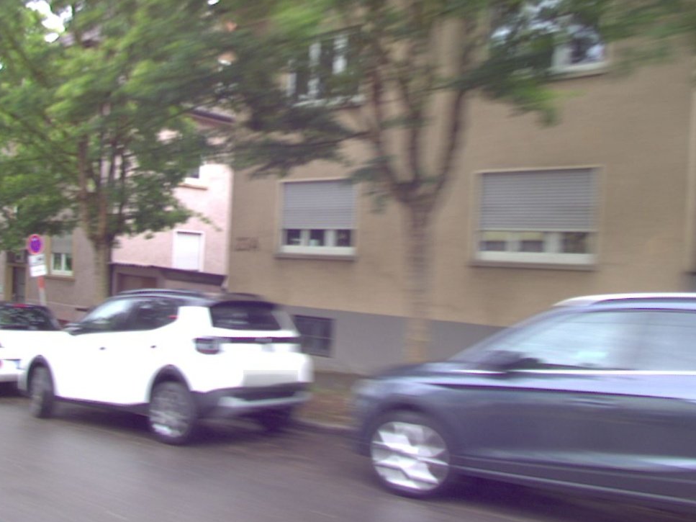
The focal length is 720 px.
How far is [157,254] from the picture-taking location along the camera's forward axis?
71.4 feet

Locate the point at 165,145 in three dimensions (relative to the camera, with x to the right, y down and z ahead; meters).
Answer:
(-3.12, -1.93, 12.05)

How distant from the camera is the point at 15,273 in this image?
2432 centimetres

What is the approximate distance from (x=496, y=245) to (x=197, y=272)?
1139 cm

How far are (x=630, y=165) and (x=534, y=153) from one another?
4.80 ft

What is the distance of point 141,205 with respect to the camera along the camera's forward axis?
50.8ft

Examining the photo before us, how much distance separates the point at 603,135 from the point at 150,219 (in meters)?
8.51

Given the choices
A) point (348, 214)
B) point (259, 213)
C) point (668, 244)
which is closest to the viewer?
point (668, 244)

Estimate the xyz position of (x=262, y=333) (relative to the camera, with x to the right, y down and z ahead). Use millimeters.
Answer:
(-912, 738, 7532)

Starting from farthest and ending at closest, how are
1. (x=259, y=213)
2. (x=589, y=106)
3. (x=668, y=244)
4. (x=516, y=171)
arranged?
1. (x=259, y=213)
2. (x=516, y=171)
3. (x=589, y=106)
4. (x=668, y=244)

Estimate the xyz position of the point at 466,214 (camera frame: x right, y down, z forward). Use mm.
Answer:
(1975, -765, 12457)

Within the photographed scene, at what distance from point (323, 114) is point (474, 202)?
156 inches

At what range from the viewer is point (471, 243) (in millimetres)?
12508

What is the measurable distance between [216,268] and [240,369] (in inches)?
660

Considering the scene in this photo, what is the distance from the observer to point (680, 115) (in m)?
10.7

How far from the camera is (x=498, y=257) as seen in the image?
40.4 ft

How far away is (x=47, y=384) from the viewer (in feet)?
27.7

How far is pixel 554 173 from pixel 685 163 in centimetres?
187

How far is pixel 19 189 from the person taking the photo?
14983mm

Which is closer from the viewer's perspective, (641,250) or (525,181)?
(641,250)

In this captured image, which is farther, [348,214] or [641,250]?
[348,214]

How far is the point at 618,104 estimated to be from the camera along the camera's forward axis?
440 inches

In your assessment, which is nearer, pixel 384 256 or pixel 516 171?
pixel 516 171
